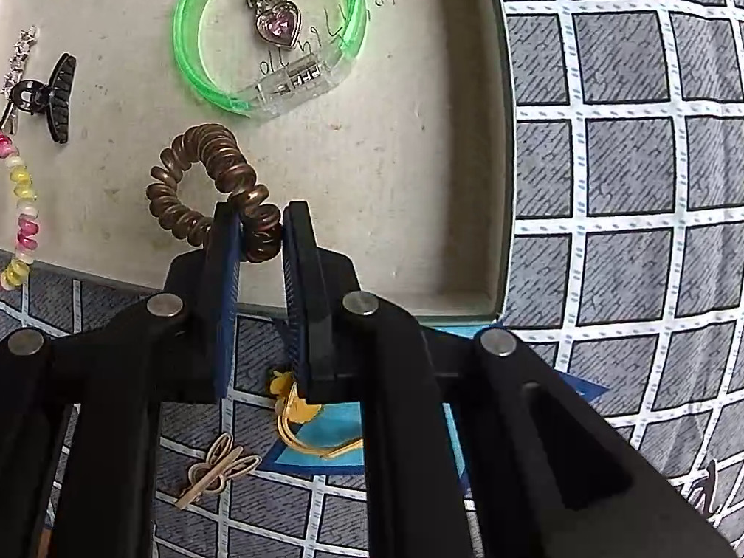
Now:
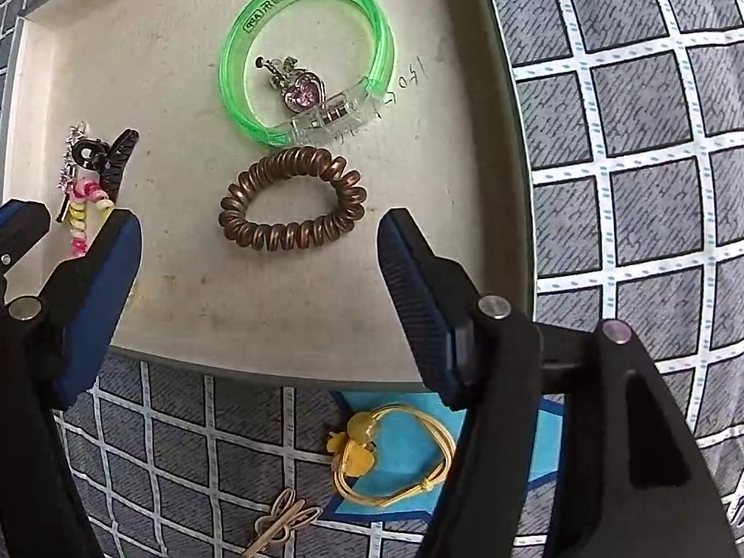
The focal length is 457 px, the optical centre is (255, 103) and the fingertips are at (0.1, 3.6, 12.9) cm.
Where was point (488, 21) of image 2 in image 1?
out of view
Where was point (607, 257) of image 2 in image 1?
[578, 205]
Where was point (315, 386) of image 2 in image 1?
[260, 319]
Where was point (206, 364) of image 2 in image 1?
[143, 285]
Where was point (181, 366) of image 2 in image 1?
[118, 286]
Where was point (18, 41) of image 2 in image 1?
out of view
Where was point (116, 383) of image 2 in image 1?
[46, 309]
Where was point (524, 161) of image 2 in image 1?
[508, 92]
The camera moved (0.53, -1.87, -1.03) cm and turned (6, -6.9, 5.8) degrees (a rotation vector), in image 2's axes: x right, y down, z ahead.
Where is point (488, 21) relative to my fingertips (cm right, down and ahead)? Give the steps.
Match in image 1: out of view, so can't triangulate
Estimated depth ≈ 13.6 cm
Right of the camera ≈ 7.7 cm
Down from the camera ≈ -2.7 cm
From the fingertips = (right, down, depth) − fingertips = (7.7, -2.7, 13.6) − (0.1, 3.6, 12.9) = (7.6, -6.3, 0.7) cm
Is that point where the fingertips would close? no
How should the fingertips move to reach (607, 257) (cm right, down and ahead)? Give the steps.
Match in image 1: (578, 205)
Lens distortion: too large to triangulate
Estimated depth ≈ 11.5 cm
Right of the camera ≈ 12.1 cm
Down from the camera ≈ 5.3 cm
From the fingertips = (right, down, depth) − fingertips = (12.1, 5.3, 11.5) − (0.1, 3.6, 12.9) = (12.0, 1.7, -1.4) cm
Is that point where the fingertips would close? no
